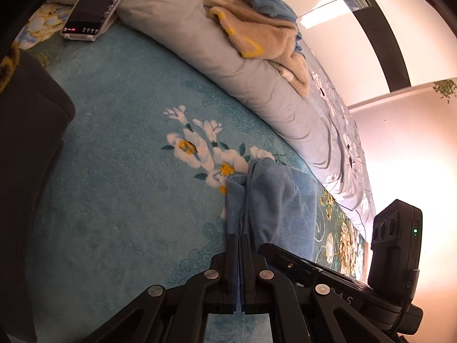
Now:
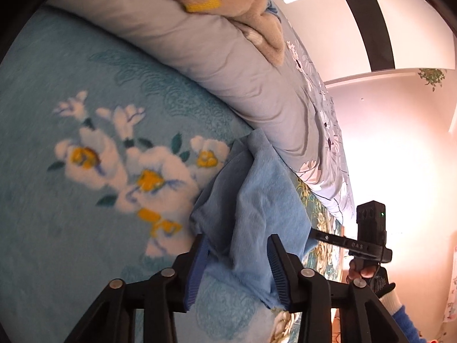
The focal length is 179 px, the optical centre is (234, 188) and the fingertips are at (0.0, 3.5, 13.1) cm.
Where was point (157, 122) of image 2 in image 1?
[230, 134]
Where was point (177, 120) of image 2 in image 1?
[242, 135]
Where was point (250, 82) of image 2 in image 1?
[287, 111]
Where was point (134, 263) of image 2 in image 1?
[213, 220]
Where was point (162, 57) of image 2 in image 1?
[229, 91]
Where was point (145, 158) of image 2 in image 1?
[224, 155]
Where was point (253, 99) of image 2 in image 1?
[288, 123]
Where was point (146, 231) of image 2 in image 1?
[223, 201]
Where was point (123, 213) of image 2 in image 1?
[210, 186]
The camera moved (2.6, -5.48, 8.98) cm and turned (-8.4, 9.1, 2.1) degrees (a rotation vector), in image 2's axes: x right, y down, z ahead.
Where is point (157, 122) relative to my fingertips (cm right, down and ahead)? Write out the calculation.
Match in image 1: (230, 134)
Lens distortion: too large to triangulate
Depth ≈ 15.9 cm
Right of the camera ≈ -7.7 cm
Down from the camera ≈ -6.6 cm
Offset = (right, down, depth) − fingertips = (-7.7, -6.6, 15.9) − (0.0, 3.5, 13.1) = (-7.7, -10.1, 2.8) cm
Between the fingers? no
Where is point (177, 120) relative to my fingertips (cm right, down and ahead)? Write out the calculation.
Match in image 1: (242, 135)
Lens distortion: too large to triangulate
Depth ≈ 17.7 cm
Right of the camera ≈ -6.1 cm
Down from the camera ≈ -7.3 cm
Offset = (right, down, depth) − fingertips = (-6.1, -7.3, 17.7) − (0.0, 3.5, 13.1) = (-6.1, -10.8, 4.6) cm
Between the fingers? no
